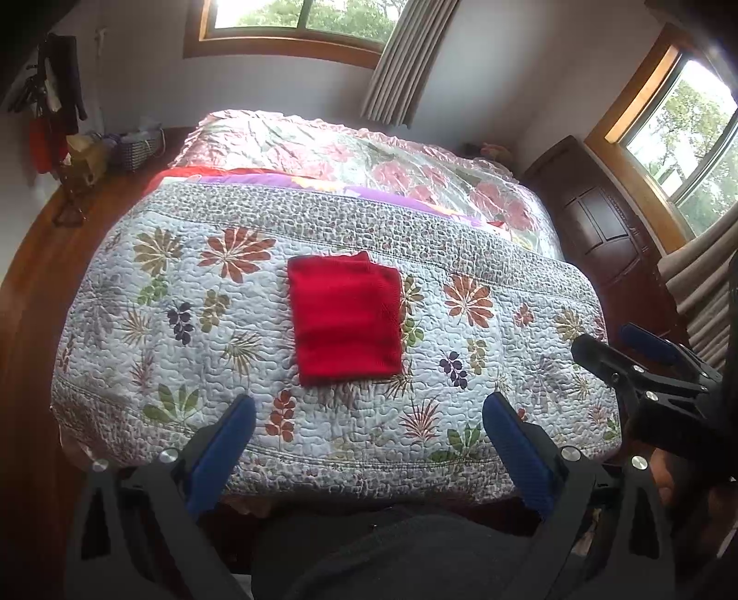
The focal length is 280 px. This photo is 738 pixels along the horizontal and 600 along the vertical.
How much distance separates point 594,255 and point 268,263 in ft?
4.48

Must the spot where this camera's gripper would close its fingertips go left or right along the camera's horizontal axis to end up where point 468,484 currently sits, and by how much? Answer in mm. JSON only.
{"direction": "right", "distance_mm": 220}

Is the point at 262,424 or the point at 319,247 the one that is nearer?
the point at 262,424

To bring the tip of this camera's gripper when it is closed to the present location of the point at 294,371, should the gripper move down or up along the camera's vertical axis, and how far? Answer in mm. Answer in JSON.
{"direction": "down", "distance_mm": 72}

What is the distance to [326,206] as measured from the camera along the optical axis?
0.67 metres

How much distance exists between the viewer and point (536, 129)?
148.2cm

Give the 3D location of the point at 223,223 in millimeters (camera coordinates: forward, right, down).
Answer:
(605, -358, -224)

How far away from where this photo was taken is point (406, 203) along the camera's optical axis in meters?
0.73

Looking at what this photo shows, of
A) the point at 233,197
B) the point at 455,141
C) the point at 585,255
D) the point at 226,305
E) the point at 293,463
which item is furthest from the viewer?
the point at 455,141

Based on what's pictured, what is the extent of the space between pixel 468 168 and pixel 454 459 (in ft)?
4.64

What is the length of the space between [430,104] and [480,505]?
2228mm

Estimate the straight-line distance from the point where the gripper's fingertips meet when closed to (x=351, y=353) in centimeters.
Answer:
41.3

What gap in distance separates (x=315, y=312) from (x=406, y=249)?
281 millimetres

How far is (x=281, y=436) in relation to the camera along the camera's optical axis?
1.505ft

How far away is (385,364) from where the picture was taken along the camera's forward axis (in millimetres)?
549

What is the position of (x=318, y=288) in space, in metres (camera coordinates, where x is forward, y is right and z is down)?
(0.581, -0.104, -0.053)

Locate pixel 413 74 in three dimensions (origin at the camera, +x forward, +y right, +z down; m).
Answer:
(1.303, 0.282, -1.525)

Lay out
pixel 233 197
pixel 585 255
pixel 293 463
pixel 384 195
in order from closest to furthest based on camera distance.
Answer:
pixel 293 463, pixel 233 197, pixel 384 195, pixel 585 255

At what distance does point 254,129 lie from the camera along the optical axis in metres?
1.10

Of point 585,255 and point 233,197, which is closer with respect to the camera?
point 233,197

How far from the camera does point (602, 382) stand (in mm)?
613

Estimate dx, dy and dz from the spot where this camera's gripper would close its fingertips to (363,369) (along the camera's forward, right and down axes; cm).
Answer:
(40.3, -0.9, 6.9)

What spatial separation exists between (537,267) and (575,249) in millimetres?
637

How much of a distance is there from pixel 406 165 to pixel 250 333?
3.791 feet

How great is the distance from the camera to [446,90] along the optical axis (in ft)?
4.79

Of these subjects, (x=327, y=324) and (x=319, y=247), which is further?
(x=319, y=247)

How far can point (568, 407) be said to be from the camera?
1.904ft
